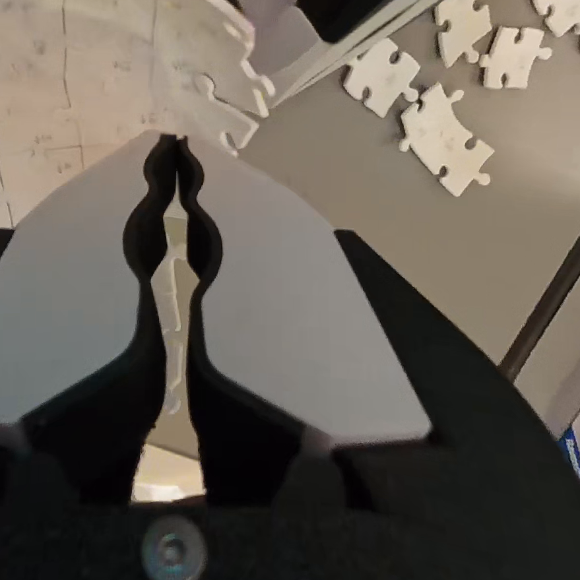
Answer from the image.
Operator: Taking 7 inches as the threshold, is the surface at (197,300) beyond it from the camera?
Robot: no
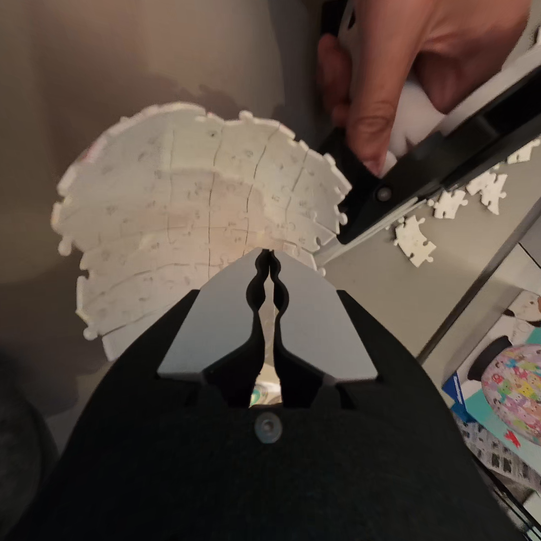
Operator: Taking 1 inch as the threshold, is the surface at (292,314) beyond it from the camera?
Robot: yes
